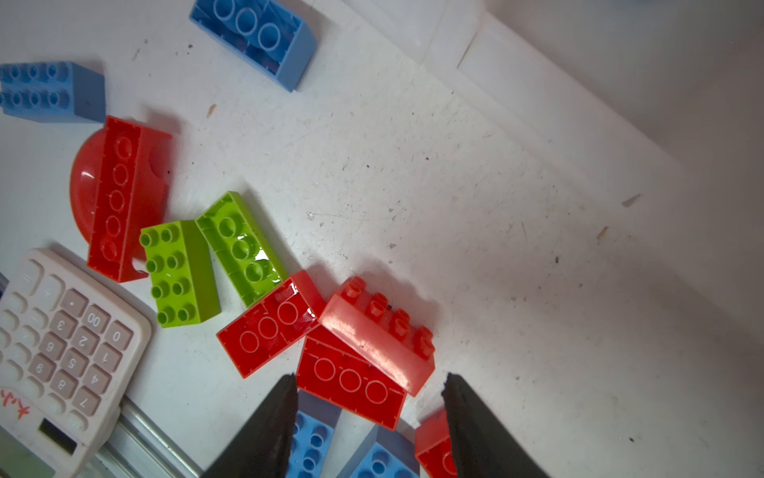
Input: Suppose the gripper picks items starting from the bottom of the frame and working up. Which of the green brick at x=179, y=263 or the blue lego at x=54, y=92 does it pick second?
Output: the blue lego
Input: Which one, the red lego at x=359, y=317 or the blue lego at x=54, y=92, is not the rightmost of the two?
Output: the blue lego
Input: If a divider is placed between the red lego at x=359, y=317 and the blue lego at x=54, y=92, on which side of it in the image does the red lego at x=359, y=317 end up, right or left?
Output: right
